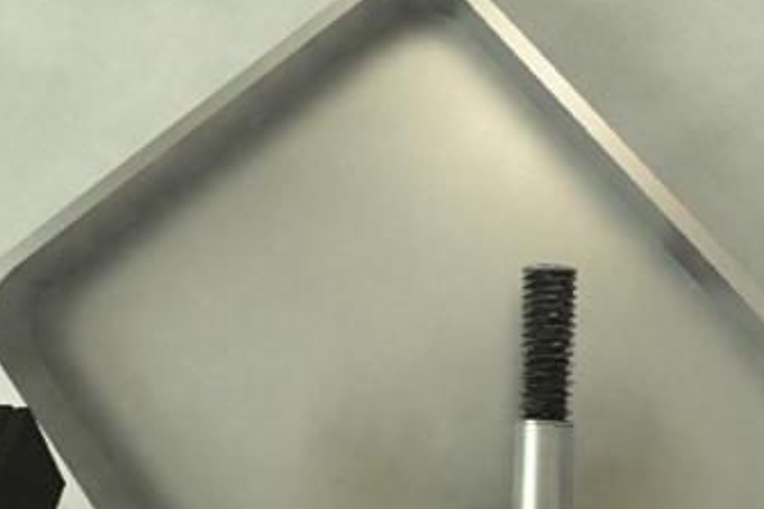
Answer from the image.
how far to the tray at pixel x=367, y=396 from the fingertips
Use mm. 154 mm
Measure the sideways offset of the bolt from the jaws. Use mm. 26 mm right
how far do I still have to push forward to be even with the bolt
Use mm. 63 mm
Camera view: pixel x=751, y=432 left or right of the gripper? right
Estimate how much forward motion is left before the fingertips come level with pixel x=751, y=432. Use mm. 84 mm
